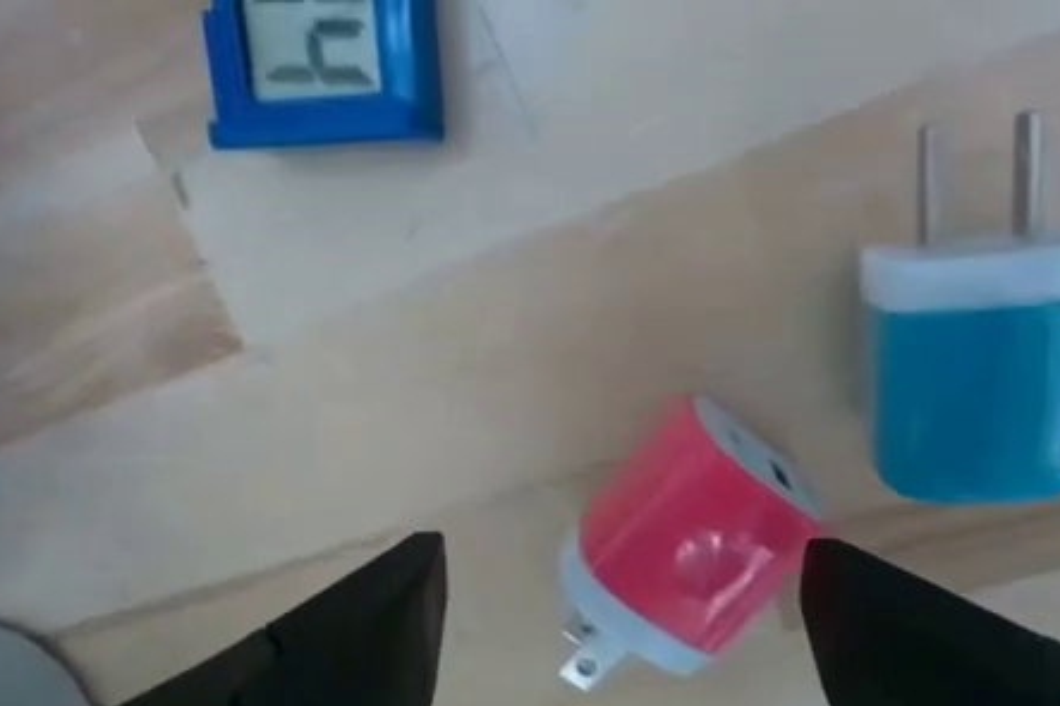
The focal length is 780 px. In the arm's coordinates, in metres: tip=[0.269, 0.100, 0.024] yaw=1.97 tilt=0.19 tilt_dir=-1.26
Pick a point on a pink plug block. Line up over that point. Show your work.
Pink plug block: at (692, 556)
Spot straight below the gripper: (634, 538)
Offset right in the picture ≈ 0.008 m
Offset up in the picture ≈ -0.002 m
Picture right, in the arm's axes = (cos(yaw), sin(yaw)) = (cos(1.97), sin(1.97)) = (-0.389, 0.921)
Picture up, in the arm's axes = (-sin(yaw), cos(yaw)) = (-0.921, -0.389)
Move = offset right · picture right + offset up · picture up = 0.008 · (-0.389, 0.921) + (-0.002) · (-0.921, -0.389) = (-0.001, 0.008) m
New position = tip + move = (0.269, 0.100) + (-0.001, 0.008) = (0.268, 0.108) m
Distance to move = √((-0.001)² + 0.008²) = 0.008 m
Already lined up (within 0.02 m)? 0.008 < 0.02, so yes
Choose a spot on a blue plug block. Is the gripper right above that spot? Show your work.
Blue plug block: at (984, 360)
Spot straight below the gripper: (634, 538)
Offset right in the picture ≈ 0.045 m
Offset up in the picture ≈ 0.029 m
Picture right, in the arm's axes = (cos(yaw), sin(yaw)) = (cos(1.97), sin(1.97)) = (-0.389, 0.921)
Picture up, in the arm's axes = (-sin(yaw), cos(yaw)) = (-0.921, -0.389)
Move = offset right · picture right + offset up · picture up = 0.045 · (-0.389, 0.921) + 0.029 · (-0.921, -0.389) = (-0.044, 0.030) m
New position = tip + move = (0.269, 0.100) + (-0.044, 0.030) = (0.225, 0.130) m
Distance to move = √((-0.044)² + 0.030²) = 0.053 m
Lined up (within 0.02 m)? 0.053 ≥ 0.02, so no
